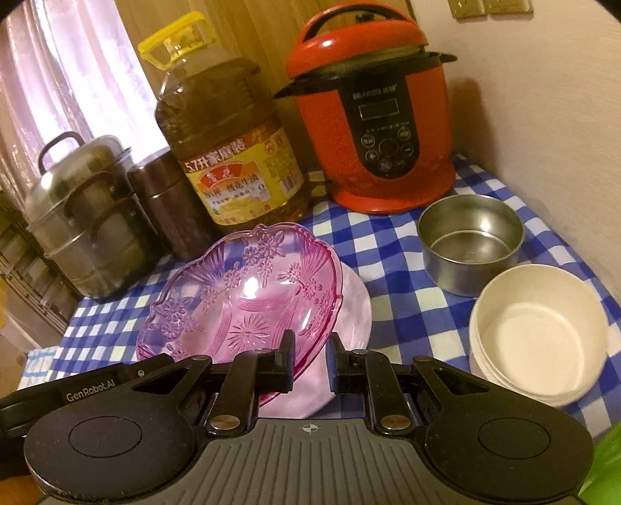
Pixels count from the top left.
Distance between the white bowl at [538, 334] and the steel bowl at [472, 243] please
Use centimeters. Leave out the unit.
13.6
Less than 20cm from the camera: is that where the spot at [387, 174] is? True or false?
False.
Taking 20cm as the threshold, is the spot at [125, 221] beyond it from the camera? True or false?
True.
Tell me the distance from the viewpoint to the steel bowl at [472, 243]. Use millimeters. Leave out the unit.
295
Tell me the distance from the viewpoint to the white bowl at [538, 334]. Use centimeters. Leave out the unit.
19.1
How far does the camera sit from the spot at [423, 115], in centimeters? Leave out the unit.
28.9
